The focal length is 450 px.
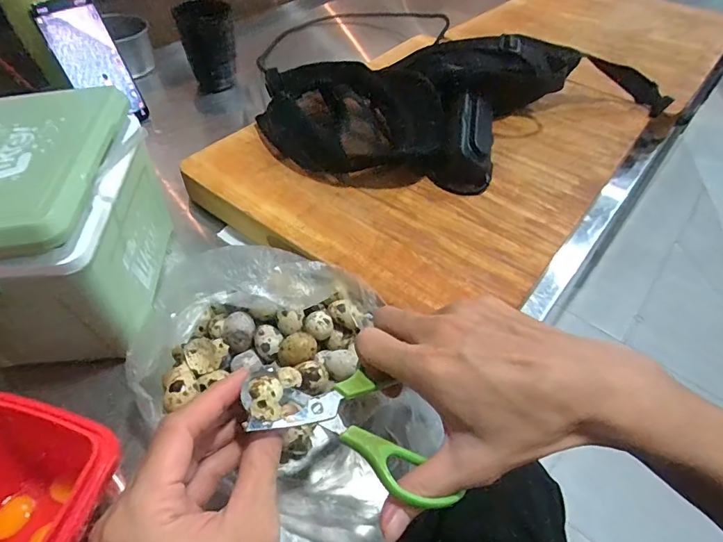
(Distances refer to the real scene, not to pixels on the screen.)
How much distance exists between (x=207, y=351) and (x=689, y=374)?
5.099 ft

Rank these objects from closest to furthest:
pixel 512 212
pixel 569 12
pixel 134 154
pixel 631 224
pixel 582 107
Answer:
pixel 134 154, pixel 512 212, pixel 582 107, pixel 569 12, pixel 631 224

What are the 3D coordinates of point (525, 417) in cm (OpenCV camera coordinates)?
(8.8, 7.9, 23.9)

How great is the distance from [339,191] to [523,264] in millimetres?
194

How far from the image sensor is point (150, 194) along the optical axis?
41.1cm

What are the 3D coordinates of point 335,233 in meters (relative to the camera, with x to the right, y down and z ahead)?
(-0.025, -0.036, 0.419)

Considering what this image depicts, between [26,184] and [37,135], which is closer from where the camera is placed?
[26,184]

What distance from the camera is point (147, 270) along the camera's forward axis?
392 millimetres

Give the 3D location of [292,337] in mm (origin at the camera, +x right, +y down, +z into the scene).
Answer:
(-53, 51, 341)

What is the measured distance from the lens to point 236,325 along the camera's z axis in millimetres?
350

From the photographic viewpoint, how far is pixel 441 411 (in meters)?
0.257

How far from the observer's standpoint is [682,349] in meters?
1.401

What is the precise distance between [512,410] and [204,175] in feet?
1.264

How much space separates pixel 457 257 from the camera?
0.409 meters

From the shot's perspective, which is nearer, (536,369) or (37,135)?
(536,369)

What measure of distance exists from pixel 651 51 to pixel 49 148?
82.6cm

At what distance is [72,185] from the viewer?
0.286 metres

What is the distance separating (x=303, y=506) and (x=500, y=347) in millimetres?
165

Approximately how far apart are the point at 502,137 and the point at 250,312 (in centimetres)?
37.4

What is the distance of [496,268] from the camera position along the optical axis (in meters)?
0.399

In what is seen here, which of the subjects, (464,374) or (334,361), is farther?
(334,361)

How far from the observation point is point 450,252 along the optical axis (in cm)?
41.3

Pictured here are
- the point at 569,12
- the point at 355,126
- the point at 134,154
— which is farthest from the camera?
the point at 569,12
